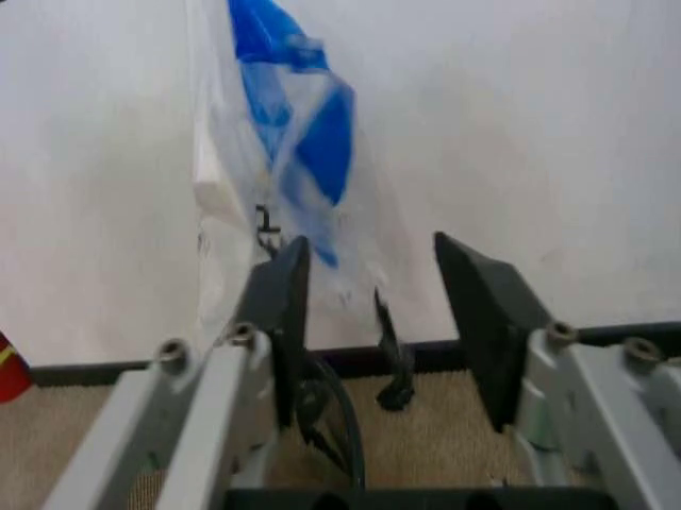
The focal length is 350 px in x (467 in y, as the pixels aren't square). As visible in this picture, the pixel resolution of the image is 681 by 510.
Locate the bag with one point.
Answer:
(287,137)

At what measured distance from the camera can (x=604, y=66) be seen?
0.351m

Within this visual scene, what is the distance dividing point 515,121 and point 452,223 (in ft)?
0.386

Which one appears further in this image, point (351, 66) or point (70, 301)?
point (70, 301)

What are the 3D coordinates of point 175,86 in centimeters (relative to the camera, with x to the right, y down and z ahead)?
(-20.6, -16.3, 44.3)

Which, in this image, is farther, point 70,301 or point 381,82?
point 70,301

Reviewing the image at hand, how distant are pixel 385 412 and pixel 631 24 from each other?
47.4 cm

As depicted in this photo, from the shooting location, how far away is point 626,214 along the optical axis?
41.2 centimetres

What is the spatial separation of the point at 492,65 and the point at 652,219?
0.821ft

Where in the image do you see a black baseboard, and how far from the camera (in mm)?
(448, 345), 549 mm

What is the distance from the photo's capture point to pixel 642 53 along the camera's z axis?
1.119 feet

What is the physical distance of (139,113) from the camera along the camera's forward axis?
46.9 centimetres

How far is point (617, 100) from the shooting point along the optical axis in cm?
36.2

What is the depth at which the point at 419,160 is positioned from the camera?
1.404 feet

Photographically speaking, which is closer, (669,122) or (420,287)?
(669,122)

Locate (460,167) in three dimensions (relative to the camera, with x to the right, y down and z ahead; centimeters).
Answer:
(15.4, -8.1, 42.3)

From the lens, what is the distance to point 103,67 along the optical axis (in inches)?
17.69

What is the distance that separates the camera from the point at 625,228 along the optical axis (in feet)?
1.382

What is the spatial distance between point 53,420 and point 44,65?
24.13 inches
